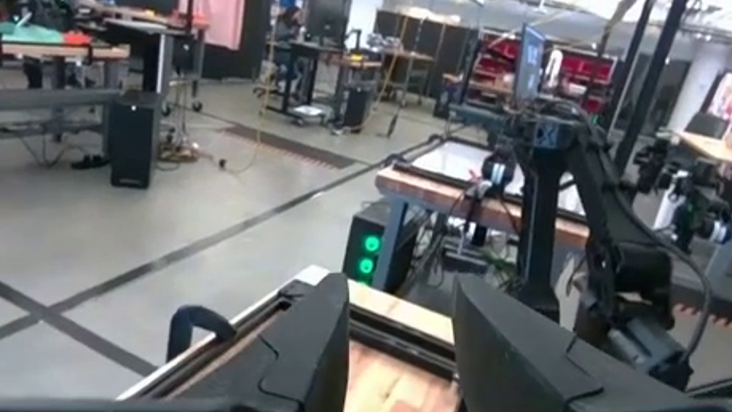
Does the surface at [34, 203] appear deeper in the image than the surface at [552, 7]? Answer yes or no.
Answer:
no
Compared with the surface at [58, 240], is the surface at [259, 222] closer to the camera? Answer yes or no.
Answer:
no
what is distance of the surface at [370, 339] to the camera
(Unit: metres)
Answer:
0.82
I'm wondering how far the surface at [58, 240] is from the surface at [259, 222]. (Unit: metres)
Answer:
1.21
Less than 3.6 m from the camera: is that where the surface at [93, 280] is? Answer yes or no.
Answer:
yes
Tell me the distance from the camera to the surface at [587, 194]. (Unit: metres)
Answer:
0.61
